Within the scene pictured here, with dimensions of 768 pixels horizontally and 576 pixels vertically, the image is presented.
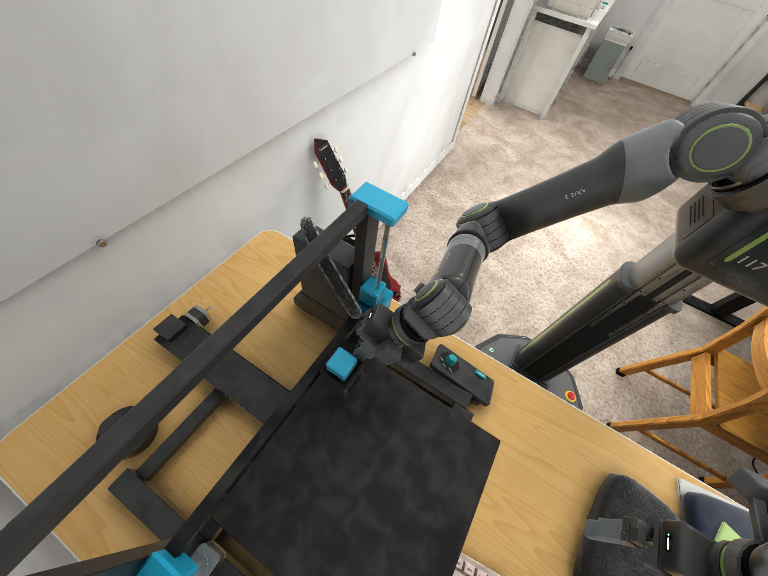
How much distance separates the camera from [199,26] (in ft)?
1.963

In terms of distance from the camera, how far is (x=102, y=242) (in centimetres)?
63.7

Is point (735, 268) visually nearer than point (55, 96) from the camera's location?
No

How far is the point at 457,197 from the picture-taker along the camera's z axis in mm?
2402

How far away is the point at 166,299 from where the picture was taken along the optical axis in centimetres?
89.0

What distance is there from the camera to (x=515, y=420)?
2.553 feet

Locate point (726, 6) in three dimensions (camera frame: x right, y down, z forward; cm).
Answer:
(362.1, -297.6, 331.9)

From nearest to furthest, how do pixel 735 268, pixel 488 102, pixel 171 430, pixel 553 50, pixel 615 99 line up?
pixel 735 268 → pixel 171 430 → pixel 553 50 → pixel 488 102 → pixel 615 99

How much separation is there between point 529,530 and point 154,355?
934 millimetres

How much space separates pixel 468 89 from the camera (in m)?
2.316

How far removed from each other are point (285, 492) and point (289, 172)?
925 mm

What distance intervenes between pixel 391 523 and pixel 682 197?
3.616 metres

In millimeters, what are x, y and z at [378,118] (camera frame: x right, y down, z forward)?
(-25, -758, 1405)

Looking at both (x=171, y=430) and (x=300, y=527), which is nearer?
(x=300, y=527)

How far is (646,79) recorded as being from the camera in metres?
4.002

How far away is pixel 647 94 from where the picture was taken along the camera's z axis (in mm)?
3919

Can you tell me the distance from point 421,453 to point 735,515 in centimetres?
70.7

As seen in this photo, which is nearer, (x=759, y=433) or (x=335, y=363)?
(x=335, y=363)

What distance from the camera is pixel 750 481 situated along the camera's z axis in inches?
12.46

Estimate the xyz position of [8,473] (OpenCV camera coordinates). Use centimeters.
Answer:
(-73.0, 36.0, 61.0)

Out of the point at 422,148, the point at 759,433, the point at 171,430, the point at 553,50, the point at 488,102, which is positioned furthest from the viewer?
the point at 488,102

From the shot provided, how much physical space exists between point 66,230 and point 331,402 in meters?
0.595

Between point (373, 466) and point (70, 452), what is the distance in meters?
0.619
